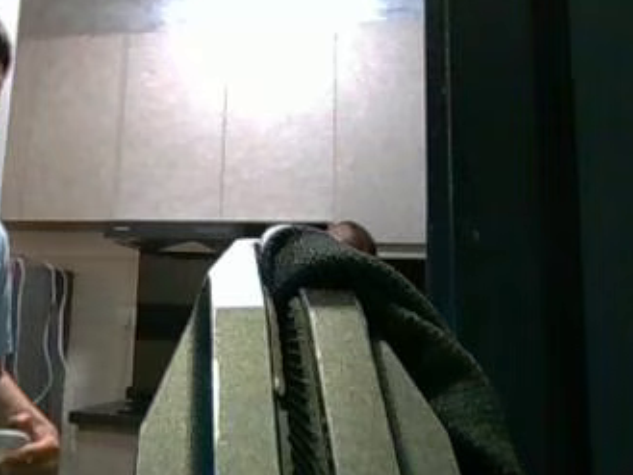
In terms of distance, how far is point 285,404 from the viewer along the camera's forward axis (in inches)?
3.26

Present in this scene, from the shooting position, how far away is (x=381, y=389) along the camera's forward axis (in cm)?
8.3

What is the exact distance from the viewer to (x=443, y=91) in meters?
0.531

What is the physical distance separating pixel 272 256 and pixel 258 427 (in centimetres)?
3.1

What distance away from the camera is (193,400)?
82mm

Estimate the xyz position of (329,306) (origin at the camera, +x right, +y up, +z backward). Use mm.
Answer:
(1, -8, -93)

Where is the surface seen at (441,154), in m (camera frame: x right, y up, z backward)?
(0.081, 0.056, -0.530)

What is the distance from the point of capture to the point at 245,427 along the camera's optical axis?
0.076 metres

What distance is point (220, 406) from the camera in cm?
7.8

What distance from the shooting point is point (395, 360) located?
0.292 feet

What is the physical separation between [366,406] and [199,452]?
17 millimetres

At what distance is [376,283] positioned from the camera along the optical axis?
4.02 inches

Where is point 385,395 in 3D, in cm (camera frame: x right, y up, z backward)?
(0.7, -1.6, -8.4)

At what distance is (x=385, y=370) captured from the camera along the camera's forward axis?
0.087 m
